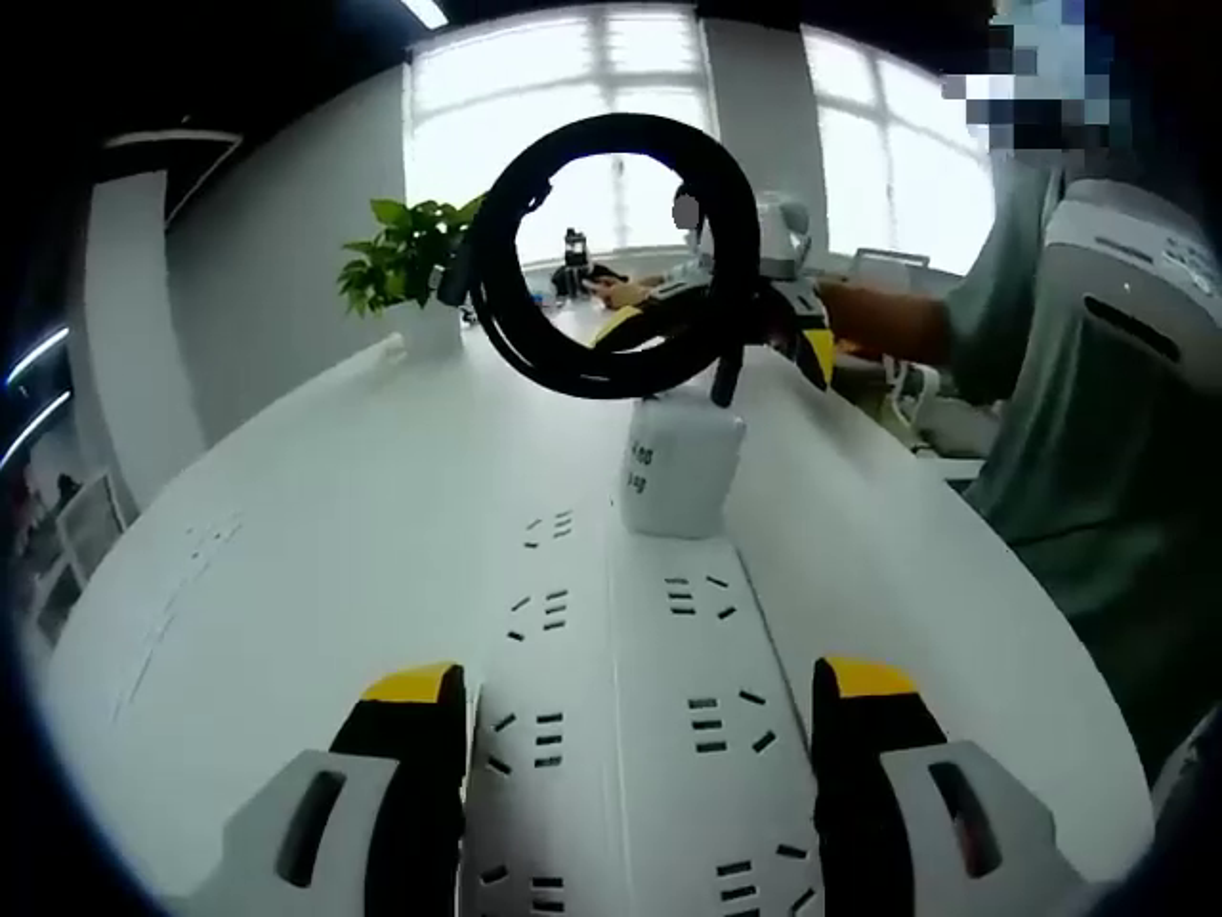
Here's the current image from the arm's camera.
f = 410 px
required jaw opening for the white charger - 3.9 centimeters
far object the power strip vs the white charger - the white charger
